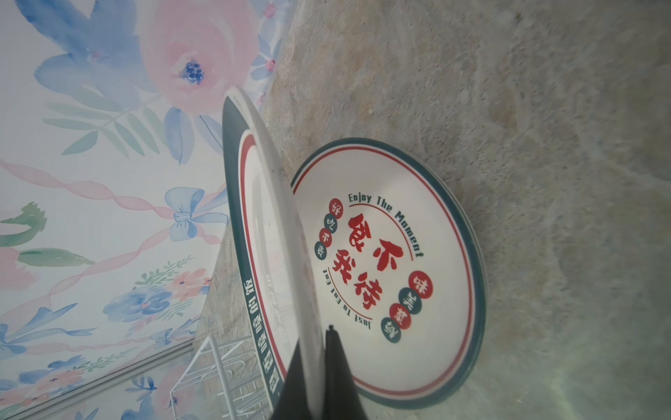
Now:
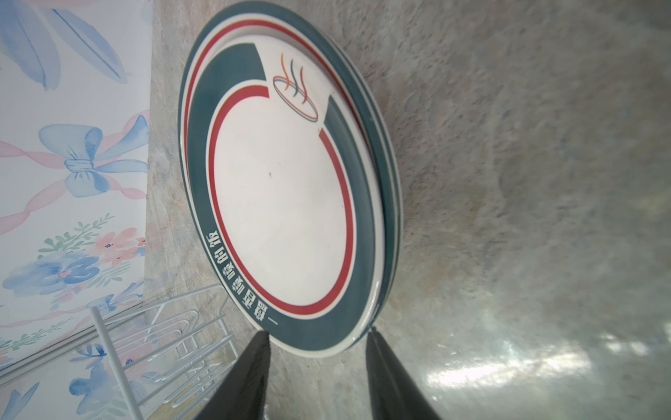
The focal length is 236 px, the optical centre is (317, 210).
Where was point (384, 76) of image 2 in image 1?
[458, 180]
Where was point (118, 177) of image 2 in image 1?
[205, 226]
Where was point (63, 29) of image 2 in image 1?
[202, 126]
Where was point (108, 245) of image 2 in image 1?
[182, 282]
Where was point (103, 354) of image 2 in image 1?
[152, 388]
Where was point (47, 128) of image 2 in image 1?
[171, 190]
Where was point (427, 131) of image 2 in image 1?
[495, 221]
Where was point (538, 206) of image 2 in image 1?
[594, 285]
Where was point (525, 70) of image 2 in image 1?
[570, 191]
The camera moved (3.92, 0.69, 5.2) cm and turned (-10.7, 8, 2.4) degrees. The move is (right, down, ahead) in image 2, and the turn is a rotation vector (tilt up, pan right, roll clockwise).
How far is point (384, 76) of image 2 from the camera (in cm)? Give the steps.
Match in image 1: (458, 180)
Lens distortion: small, but non-square pixels can throw off triangulation
Depth by eye ≈ 11.0 cm
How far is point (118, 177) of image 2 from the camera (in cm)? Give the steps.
Match in image 1: (205, 226)
Lens distortion: small
Without the rotation = (205, 226) rotated by (10.7, -8, -2.4) degrees = (161, 187)
Disparity in x = 161 - 118 = 43 px
Pixels from centre = 161 - 317 = -156 px
Depth = (focal length * move right - pixels from centre * move ahead) / disparity = (236 * 3.92 - (-156) * 5.2) / 43 = (925.12 - (-811.2)) / 43 = 1736.32 / 43 = 40.4 cm
